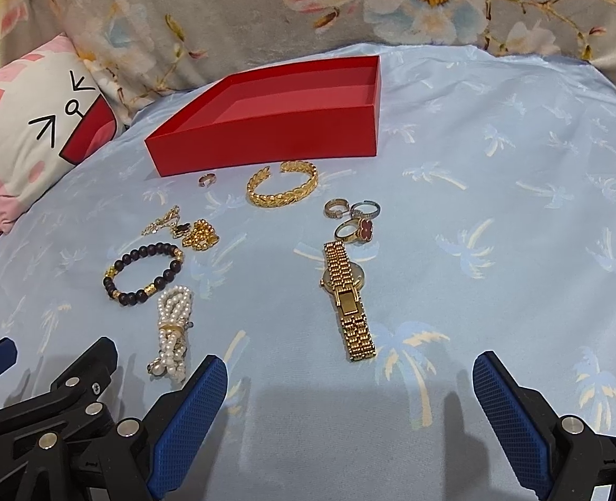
Input: The surface at (558, 152) is how far from the camera?
Output: roughly 9.7 inches
Input: Give me the depth of the surface at (361, 499).
Output: roughly 3.8 inches
Input: Given the surface at (171, 128) and the surface at (197, 131), return the one closer to the camera.
Output: the surface at (197, 131)
Input: Let me check the distance from the surface at (178, 433) to the surface at (578, 376).
Output: roughly 6.4 inches
Input: I'm wondering how far the surface at (558, 152) is from the surface at (426, 160).
Output: roughly 5.8 inches
Input: Please compute the straight-line distance between the surface at (361, 499) and the surface at (171, 128).
Output: roughly 15.7 inches
Input: Hey, which is nearer the camera, the surface at (426, 160) or the surface at (578, 376)?
Output: the surface at (578, 376)
